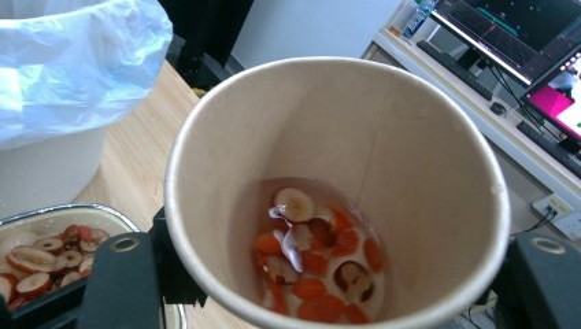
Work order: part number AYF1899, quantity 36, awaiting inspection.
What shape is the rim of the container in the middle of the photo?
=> Round
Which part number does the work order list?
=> The work order lists part number AYF1899.
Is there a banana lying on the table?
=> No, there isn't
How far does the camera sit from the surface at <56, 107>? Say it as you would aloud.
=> one hundred eighty millimetres
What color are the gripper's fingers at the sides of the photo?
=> Black
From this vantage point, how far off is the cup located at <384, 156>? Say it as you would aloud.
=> one hundred twenty-three millimetres
